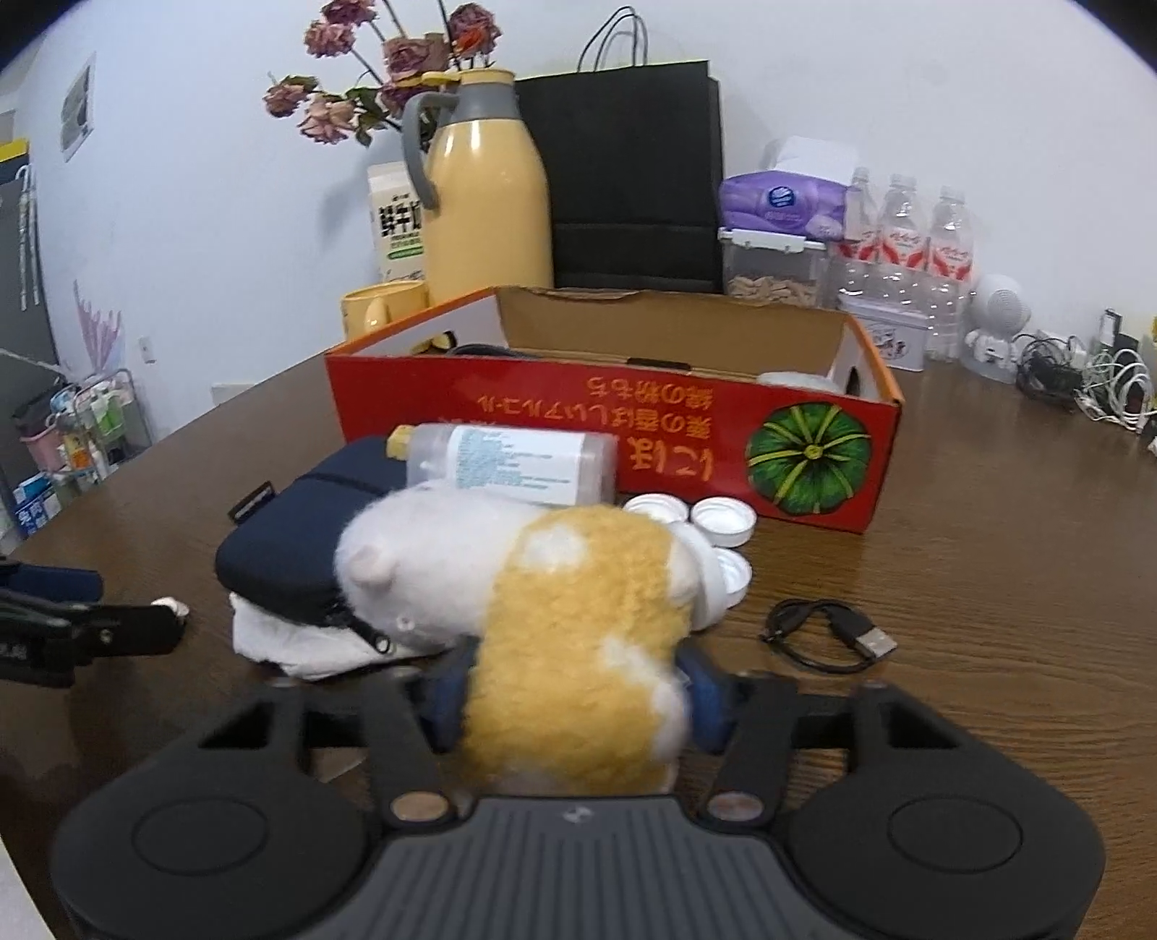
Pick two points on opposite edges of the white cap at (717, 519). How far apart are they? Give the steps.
Real size ≈ 3.0 cm
Edge pixels: (690, 513), (753, 529)
Size in the image = √((753 - 690)² + (529 - 513)²) = 65 px
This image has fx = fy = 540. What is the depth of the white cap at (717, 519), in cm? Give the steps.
Distance from the camera = focal length · real size / size in the image = 540 · 3.0 / 65 = 24.9 cm
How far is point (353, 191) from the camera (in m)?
0.74
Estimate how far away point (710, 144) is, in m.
0.46
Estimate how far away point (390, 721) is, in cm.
7.6
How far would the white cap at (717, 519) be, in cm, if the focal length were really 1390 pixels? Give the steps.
Distance from the camera = focal length · real size / size in the image = 1390 · 3.0 / 65 = 64.2 cm
